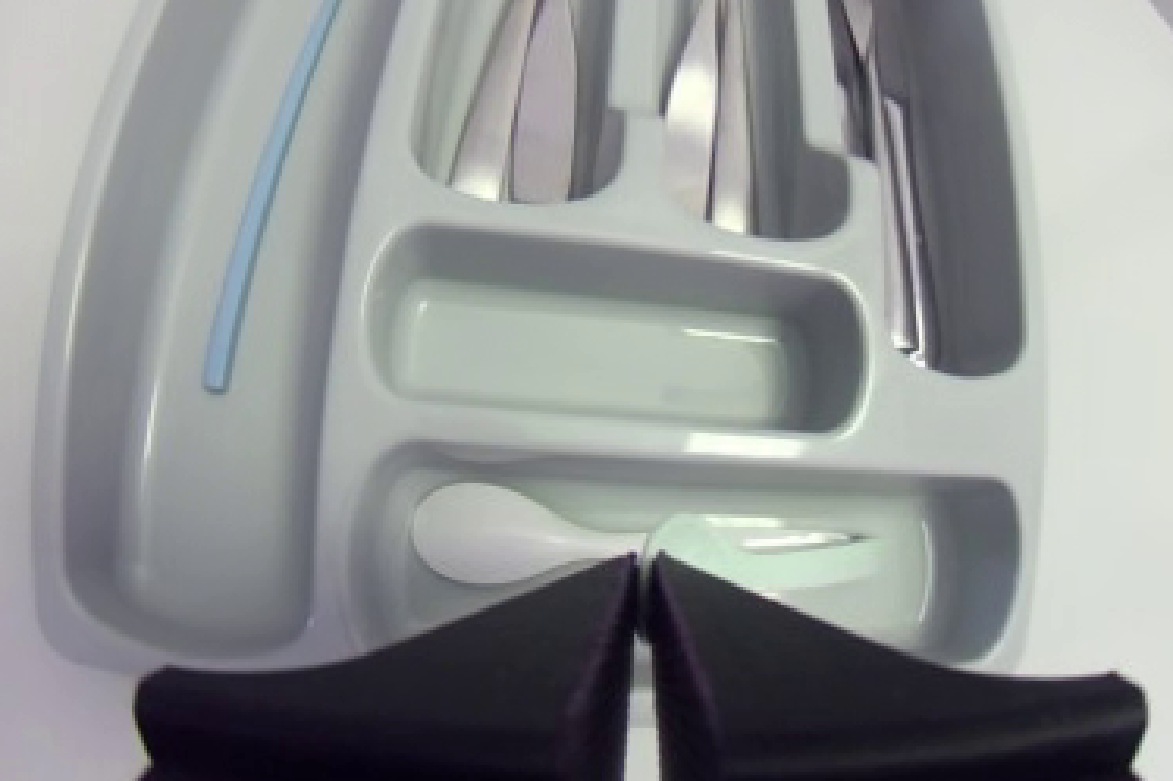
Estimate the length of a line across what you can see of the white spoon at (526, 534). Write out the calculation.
True size ≈ 5.6 cm
Edges: (409, 534), (613, 534)
Size in pixels = 613 - 409 = 204 px
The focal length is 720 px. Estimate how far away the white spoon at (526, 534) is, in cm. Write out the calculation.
Distance = focal length · true size / size in pixels = 720 · 5.6 / 204 = 19.8 cm
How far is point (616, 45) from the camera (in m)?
0.206
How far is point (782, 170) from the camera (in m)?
0.225
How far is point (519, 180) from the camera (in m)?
0.211
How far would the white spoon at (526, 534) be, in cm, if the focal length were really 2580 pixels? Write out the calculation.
Distance = focal length · true size / size in pixels = 2580 · 5.6 / 204 = 70.8 cm
